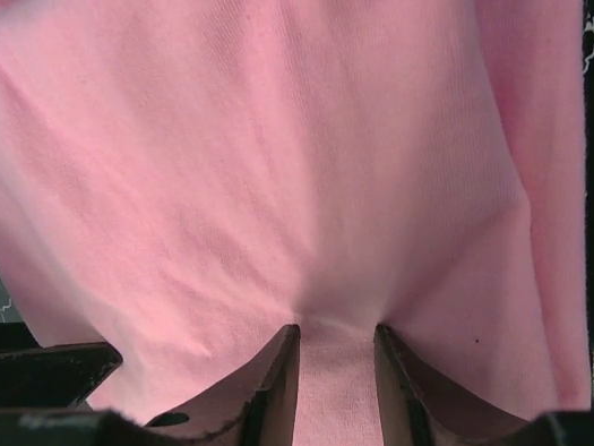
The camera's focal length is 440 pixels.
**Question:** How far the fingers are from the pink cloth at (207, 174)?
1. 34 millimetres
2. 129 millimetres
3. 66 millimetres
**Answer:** 3. 66 millimetres

